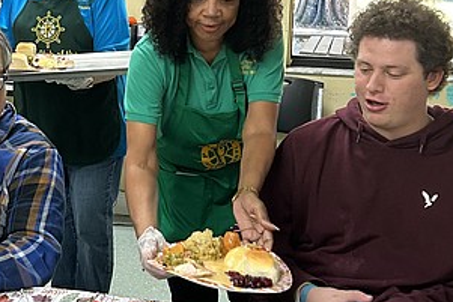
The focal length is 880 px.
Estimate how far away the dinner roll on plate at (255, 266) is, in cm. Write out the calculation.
Edge pixels: (224, 266), (278, 266)
Actual span ≈ 9.6 cm
Span in the image = 278 - 224 = 54 px
Depth = focal length * actual span / span in the image = 880 * 9.6 / 54 = 156.4 cm
